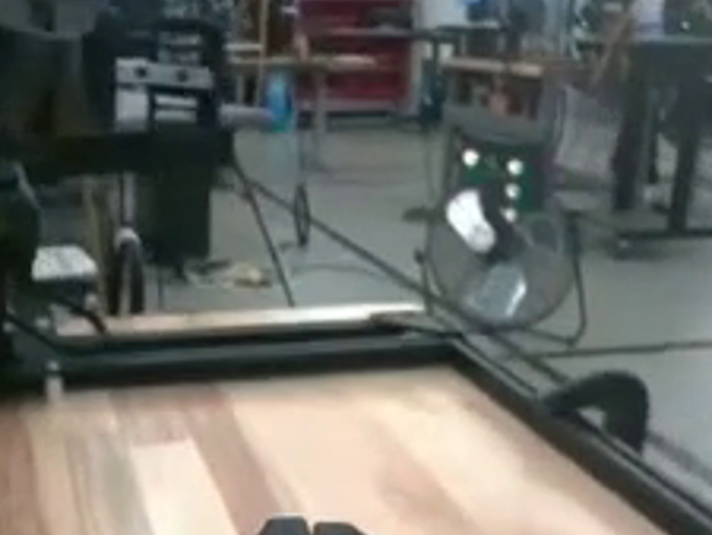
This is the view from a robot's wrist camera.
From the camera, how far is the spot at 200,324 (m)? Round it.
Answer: About 0.8 metres from the camera.
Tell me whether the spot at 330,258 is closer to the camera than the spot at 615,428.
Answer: No
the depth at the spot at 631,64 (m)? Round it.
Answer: Its depth is about 4.8 metres.
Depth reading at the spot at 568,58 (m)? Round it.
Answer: It's 4.9 metres away.
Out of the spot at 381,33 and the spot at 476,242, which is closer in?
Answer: the spot at 476,242
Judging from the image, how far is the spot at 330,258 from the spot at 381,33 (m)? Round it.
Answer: About 1.2 metres, straight-line.
